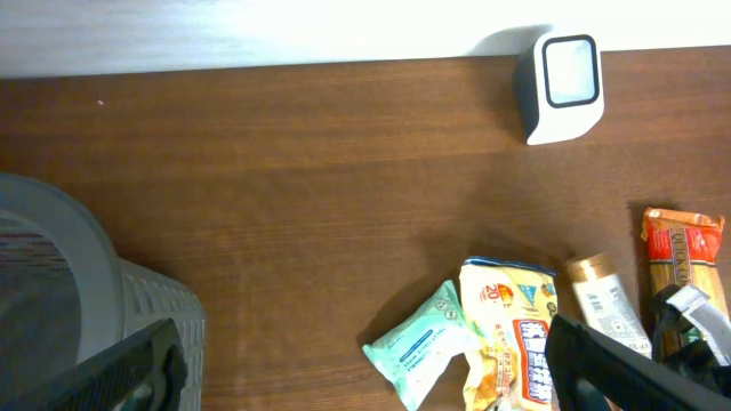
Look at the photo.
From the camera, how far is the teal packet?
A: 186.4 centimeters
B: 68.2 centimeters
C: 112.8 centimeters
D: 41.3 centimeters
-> D
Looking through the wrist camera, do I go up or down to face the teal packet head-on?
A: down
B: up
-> A
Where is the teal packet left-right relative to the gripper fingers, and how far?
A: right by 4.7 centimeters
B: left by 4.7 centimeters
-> A
